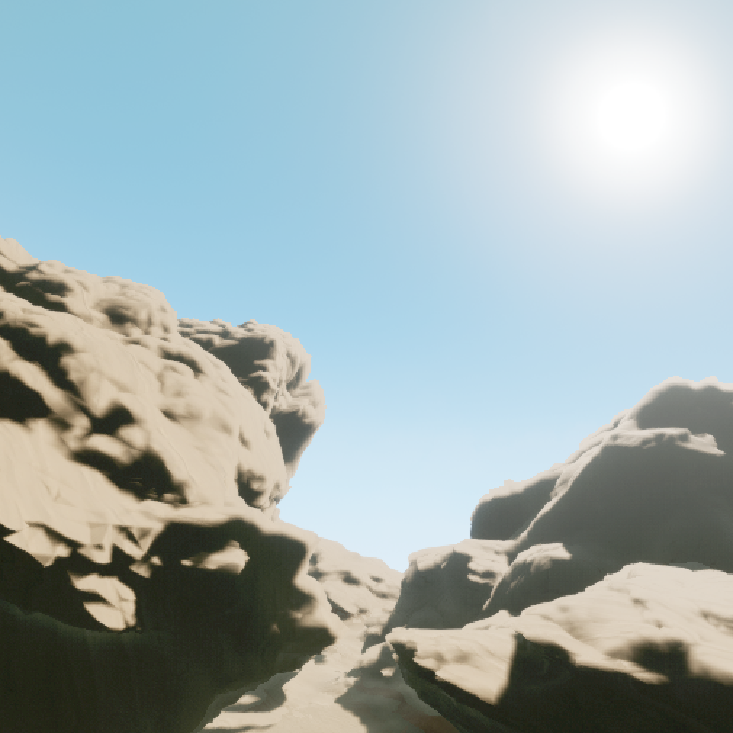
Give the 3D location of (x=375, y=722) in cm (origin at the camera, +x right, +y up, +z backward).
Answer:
(96, -3855, -4781)

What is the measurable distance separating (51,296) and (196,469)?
22.3 metres

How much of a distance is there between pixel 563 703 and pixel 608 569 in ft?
96.9

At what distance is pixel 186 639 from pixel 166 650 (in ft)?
2.79

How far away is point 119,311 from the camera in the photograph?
40.3m

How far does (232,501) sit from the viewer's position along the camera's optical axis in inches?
986

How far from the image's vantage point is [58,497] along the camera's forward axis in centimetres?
2036

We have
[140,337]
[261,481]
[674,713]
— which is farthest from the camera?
[140,337]

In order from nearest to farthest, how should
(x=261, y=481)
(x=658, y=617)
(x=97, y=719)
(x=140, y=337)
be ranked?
(x=97, y=719)
(x=658, y=617)
(x=261, y=481)
(x=140, y=337)

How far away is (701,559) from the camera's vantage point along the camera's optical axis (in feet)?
151

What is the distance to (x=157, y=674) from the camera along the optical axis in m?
19.3

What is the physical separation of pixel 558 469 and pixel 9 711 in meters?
76.6

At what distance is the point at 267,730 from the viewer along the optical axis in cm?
4551

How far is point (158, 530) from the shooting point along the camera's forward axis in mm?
21184

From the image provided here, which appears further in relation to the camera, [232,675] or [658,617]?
[658,617]

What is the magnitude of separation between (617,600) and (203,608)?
2460cm

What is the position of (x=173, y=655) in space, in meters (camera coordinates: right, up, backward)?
(-8.24, -12.44, -19.48)

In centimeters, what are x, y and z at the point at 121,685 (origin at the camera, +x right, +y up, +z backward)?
(-1001, -1313, -1862)

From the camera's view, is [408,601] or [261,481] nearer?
[261,481]

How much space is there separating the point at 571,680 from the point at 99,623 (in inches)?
937

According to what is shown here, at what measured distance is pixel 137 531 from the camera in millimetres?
20438

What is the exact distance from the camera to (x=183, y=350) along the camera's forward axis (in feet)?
123

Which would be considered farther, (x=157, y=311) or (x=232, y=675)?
(x=157, y=311)
